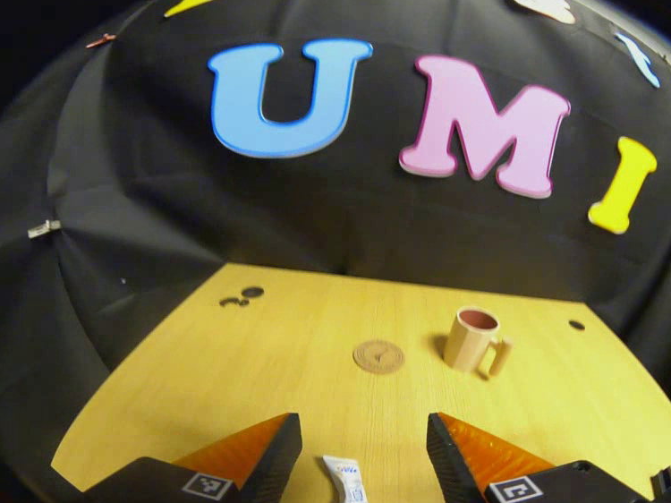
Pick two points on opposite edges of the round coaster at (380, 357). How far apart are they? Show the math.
Physical size: about 8.7 cm
Edge pixels: (353, 356), (403, 356)
Size in pixels = 403 - 353 = 50 px
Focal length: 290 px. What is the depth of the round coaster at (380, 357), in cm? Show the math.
Distance = focal length * physical size / size in pixels = 290 * 8.7 / 50 = 50.5 cm
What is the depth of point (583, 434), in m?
0.317
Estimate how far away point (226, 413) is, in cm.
31.8
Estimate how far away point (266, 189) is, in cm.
56.4
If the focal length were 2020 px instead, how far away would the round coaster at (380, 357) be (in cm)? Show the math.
Distance = focal length * physical size / size in pixels = 2020 * 8.7 / 50 = 351.5 cm
